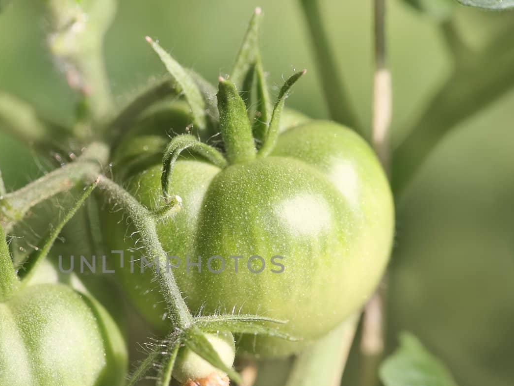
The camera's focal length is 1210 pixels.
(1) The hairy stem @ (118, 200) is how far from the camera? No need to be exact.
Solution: 0.21 meters.
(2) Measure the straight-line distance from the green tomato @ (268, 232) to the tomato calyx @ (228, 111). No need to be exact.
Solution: 0.02 meters.
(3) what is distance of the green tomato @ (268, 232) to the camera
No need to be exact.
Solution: 0.21 meters.
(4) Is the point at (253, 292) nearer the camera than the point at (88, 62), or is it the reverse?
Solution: The point at (253, 292).
